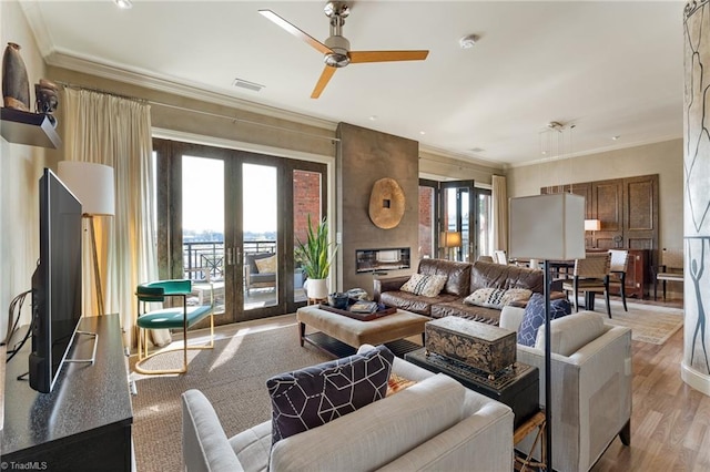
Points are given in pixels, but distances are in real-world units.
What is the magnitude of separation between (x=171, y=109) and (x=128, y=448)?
12.3 ft

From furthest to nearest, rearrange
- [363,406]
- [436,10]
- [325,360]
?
[325,360] → [436,10] → [363,406]

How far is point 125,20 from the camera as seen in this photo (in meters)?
2.61

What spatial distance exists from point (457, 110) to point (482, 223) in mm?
3805

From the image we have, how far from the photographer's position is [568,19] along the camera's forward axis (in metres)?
2.60

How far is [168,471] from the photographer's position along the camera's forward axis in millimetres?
1694

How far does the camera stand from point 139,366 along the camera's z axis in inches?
118

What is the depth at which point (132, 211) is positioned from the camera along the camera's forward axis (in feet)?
11.2

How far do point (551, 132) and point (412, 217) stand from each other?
2.79 meters

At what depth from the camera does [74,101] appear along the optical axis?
3.14 meters

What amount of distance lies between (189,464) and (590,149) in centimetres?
817

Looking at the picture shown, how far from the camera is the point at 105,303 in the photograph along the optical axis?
127 inches

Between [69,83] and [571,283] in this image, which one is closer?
[69,83]

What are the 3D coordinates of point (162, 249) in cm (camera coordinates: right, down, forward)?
(-224, 16, 381)

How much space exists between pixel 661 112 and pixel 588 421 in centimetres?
528

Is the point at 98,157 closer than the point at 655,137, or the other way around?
the point at 98,157

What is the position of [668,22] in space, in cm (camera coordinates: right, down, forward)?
(257, -175, 269)

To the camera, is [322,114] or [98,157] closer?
[98,157]

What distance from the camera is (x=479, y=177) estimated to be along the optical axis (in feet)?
25.5

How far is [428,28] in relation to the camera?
272cm

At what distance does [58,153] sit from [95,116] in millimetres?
491

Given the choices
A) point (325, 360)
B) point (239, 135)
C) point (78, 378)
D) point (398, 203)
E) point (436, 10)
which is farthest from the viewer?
point (398, 203)

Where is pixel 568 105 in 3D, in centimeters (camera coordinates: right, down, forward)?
(287, -175, 441)
